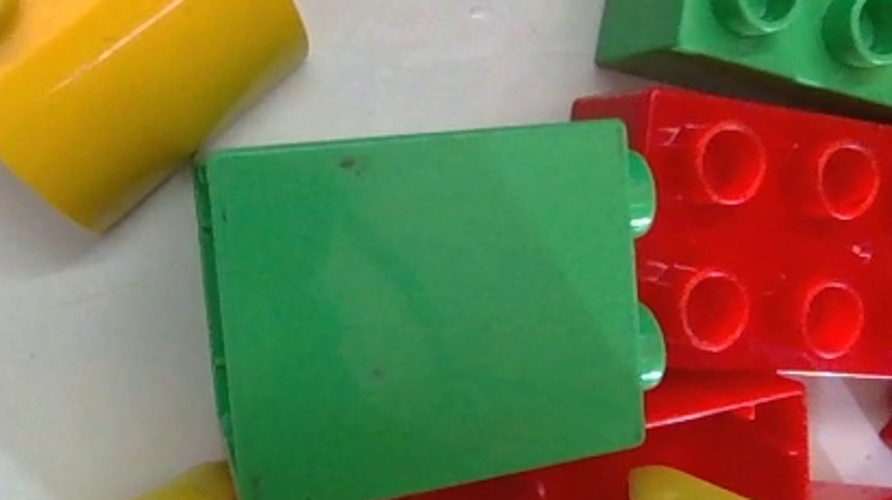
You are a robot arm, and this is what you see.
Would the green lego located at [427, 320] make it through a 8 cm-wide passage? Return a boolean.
True
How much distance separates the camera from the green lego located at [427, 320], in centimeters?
Around 7.4 cm.
